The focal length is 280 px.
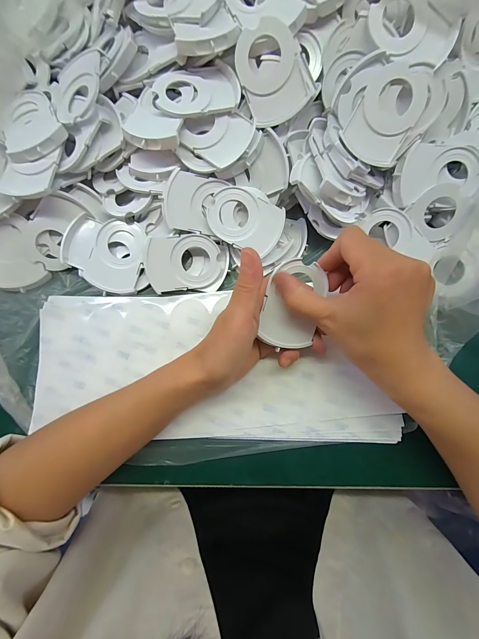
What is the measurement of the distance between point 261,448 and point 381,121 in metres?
0.321

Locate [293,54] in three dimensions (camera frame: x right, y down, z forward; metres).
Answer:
(0.049, -0.237, 0.254)

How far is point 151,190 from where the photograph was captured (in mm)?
286

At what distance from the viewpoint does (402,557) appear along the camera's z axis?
262 millimetres

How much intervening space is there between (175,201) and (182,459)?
248 millimetres

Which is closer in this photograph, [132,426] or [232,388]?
[132,426]

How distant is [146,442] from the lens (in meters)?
0.244

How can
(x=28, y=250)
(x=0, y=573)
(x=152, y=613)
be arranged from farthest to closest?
1. (x=28, y=250)
2. (x=152, y=613)
3. (x=0, y=573)

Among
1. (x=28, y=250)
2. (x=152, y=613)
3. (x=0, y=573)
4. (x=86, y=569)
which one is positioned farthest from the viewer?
(x=28, y=250)

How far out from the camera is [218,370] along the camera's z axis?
21.0cm

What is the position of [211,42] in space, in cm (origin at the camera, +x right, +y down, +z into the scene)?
(-2.5, -24.3, 24.9)

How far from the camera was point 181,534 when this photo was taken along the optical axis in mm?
274

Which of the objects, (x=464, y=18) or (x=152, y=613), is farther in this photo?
(x=464, y=18)

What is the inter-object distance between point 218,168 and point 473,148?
24.6 centimetres

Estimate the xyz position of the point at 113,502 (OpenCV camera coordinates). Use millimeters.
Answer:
(-155, 224, 347)

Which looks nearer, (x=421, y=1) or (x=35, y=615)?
(x=35, y=615)

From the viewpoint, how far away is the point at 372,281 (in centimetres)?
18.9

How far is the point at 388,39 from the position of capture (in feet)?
0.834

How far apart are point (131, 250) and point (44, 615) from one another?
0.292m

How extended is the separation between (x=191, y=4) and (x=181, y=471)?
0.431 m

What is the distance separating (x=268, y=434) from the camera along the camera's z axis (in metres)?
0.265

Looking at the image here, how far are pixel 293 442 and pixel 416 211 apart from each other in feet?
0.842

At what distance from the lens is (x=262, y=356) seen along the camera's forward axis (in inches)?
10.66
